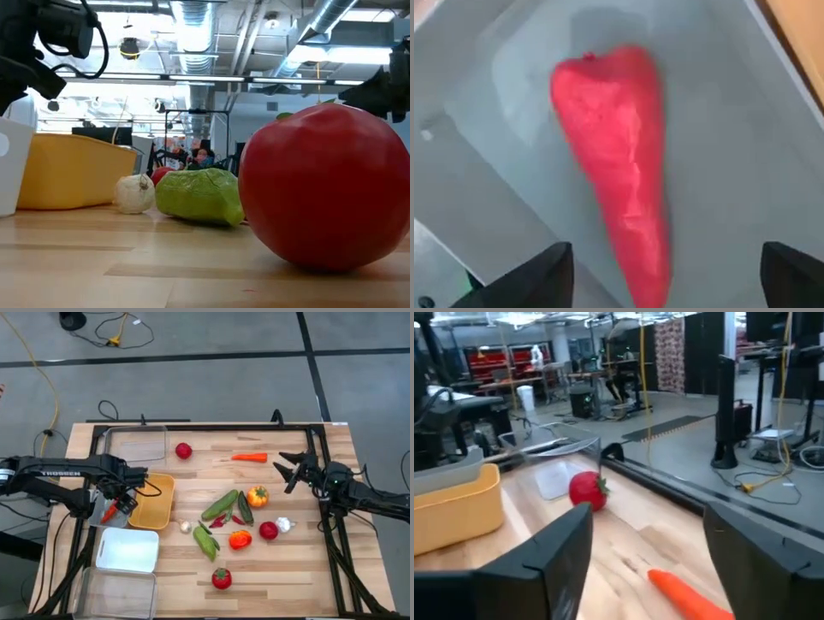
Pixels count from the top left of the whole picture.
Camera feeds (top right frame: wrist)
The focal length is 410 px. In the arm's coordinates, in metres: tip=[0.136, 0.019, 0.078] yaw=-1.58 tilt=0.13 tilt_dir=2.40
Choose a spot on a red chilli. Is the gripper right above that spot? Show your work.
Red chilli: pixel (620, 201)
Spot straight below the gripper: (669, 150)
Gap right in the picture ≈ -0.021 m
Gap up in the picture ≈ -0.014 m
Picture right, in the arm's axes = (cos(yaw), sin(yaw)) = (cos(-1.58), sin(-1.58)) = (-0.009, -1.000)
Picture up, in the arm's axes = (-sin(yaw), cos(yaw)) = (1.000, -0.009)
Move = gap right * picture right + gap up * picture up = -0.021 * (-0.009, -1.000) + (-0.014) * (1.000, -0.009) = (-0.014, 0.021) m
New position = tip + move = (0.136, 0.019) + (-0.014, 0.021) = (0.122, 0.040) m
Distance to move = sqrt((-0.014)^2 + 0.021^2) = 0.025 m
Lined up (within 0.02 m)? 0.025 >= 0.02, so no
